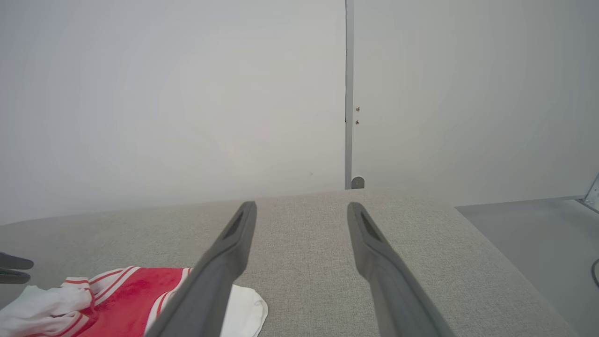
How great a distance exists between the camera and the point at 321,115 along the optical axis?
24.41 inches

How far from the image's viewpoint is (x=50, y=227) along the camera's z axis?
469mm

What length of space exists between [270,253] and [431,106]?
24.54 inches

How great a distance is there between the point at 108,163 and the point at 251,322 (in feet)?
2.09

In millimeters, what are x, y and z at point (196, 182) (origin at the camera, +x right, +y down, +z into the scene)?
(-296, 41, 672)

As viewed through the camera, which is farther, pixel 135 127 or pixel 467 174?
pixel 467 174

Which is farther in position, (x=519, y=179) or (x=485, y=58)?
(x=519, y=179)

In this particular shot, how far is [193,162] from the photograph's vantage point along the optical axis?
64.8cm

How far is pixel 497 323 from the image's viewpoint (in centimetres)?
24.2

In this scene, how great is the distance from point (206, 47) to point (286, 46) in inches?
7.29

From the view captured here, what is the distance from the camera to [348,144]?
26.91 inches

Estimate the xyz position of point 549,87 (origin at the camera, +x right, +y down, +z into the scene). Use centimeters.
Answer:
(74.9, -24.3, 66.3)

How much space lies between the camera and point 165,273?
1.003 feet

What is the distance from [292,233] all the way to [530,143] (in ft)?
2.87

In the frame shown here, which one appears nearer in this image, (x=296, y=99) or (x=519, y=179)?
(x=296, y=99)

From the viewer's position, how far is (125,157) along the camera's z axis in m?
0.63

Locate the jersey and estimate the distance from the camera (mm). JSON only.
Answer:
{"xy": [127, 290], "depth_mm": 280}

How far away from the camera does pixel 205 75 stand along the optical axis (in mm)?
560
